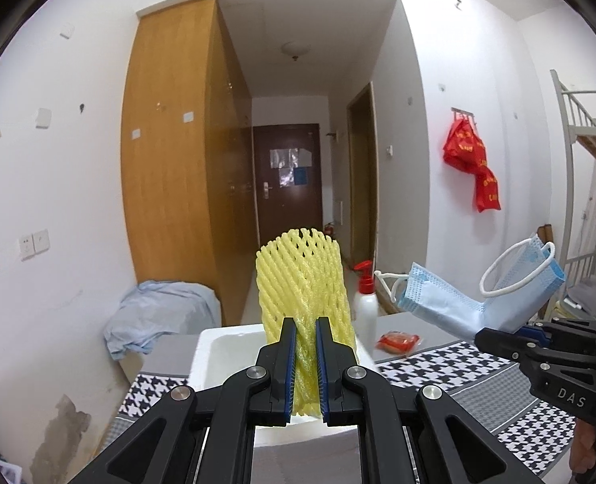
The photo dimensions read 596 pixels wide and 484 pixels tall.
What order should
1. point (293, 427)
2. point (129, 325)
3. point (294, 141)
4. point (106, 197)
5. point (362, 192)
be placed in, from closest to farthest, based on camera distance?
point (293, 427) < point (129, 325) < point (106, 197) < point (362, 192) < point (294, 141)

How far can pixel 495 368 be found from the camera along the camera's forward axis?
12.38 inches

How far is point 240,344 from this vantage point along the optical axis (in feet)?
0.904

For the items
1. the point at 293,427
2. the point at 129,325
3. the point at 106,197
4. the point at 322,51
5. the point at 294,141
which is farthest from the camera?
the point at 294,141

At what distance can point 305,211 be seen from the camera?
3.894m

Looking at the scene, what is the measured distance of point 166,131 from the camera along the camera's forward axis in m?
1.187

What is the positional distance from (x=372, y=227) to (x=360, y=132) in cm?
111.6

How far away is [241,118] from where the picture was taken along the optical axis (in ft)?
8.412

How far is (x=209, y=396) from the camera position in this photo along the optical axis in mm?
63

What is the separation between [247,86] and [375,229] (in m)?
2.666

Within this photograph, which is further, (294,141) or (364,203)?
(294,141)

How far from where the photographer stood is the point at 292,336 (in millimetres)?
98

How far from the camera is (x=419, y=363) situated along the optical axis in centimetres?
38.7

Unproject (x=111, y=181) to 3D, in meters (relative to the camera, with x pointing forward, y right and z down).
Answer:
(1.111, -1.095, -0.379)

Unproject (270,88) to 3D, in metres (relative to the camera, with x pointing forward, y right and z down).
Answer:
(3.096, -0.422, -2.272)

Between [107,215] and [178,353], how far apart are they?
3.622ft

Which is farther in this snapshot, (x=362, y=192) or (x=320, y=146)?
(x=320, y=146)

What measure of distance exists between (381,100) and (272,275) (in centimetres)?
210.3

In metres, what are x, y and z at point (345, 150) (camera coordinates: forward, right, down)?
(2.905, 0.586, -1.158)

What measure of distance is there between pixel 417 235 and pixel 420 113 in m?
0.794

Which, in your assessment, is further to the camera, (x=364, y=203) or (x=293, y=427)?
(x=364, y=203)

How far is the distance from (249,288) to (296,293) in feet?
8.339

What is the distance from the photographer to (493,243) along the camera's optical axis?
137.7 centimetres
